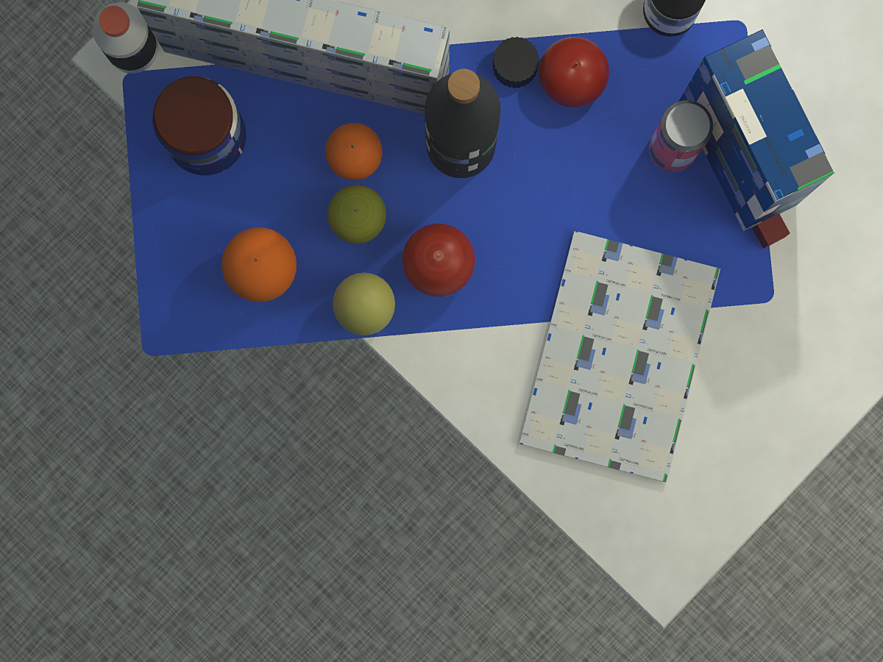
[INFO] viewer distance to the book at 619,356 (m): 2.11
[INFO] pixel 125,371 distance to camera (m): 2.77
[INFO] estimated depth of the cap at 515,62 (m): 2.12
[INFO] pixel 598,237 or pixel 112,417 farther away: pixel 112,417
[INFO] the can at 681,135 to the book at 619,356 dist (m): 0.26
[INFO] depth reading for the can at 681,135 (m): 2.01
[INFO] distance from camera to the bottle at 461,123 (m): 1.92
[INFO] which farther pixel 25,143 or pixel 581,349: pixel 25,143
